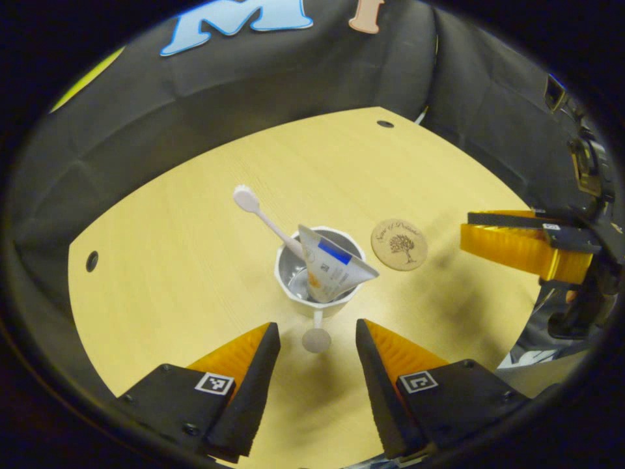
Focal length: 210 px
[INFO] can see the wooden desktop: yes
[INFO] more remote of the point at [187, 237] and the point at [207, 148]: the point at [207, 148]
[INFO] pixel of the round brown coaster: [398, 244]
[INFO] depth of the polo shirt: no polo shirt in view
